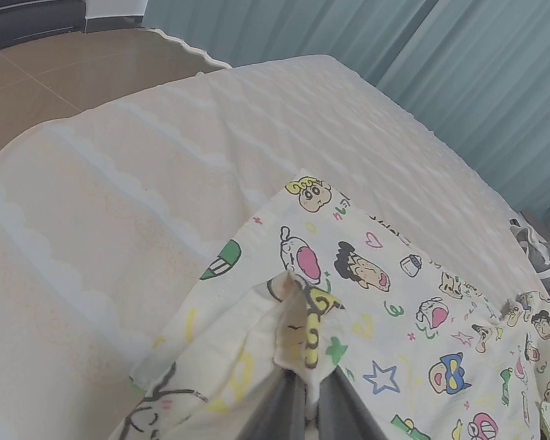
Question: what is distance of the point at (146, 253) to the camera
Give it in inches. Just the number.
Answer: 5.9

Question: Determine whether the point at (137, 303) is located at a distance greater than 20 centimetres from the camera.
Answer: No

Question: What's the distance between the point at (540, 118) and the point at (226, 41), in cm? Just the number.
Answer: 190.0

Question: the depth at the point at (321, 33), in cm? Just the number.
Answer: 120.4

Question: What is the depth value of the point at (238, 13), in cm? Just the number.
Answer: 129.4

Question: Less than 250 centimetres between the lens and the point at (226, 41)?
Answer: Yes

